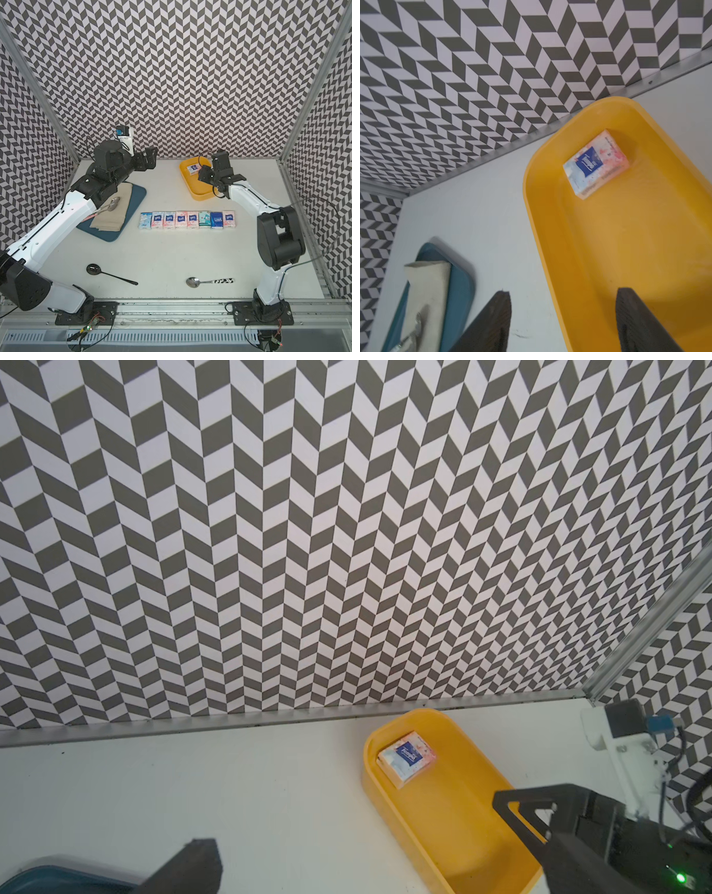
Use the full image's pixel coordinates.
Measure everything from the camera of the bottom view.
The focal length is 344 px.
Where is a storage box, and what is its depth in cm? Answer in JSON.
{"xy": [458, 831], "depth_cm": 46.9}
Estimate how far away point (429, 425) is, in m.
0.322
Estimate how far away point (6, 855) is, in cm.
35.2
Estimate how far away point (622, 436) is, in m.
0.385
